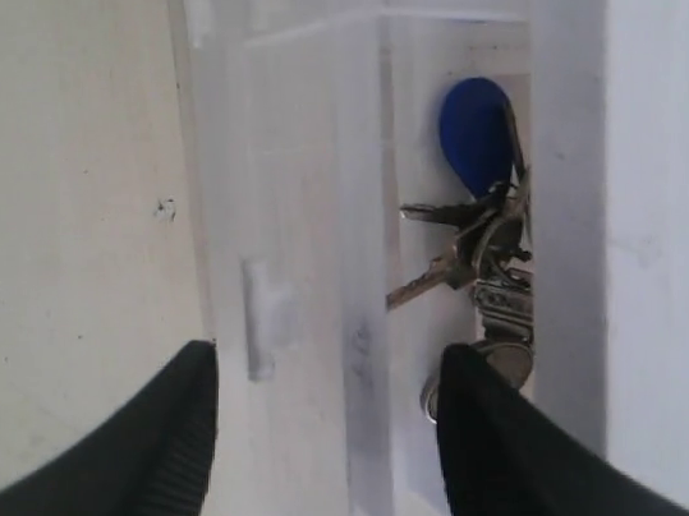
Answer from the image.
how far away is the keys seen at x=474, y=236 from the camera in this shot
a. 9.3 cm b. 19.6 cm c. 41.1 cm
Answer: b.
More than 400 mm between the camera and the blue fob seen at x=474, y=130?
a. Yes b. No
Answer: b.
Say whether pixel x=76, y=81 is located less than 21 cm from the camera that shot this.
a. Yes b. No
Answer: b.
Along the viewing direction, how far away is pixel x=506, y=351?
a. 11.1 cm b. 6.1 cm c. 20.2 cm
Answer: c.
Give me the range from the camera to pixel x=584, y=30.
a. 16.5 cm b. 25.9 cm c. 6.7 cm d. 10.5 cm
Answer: d.
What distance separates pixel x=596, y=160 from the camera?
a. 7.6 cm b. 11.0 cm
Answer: b.
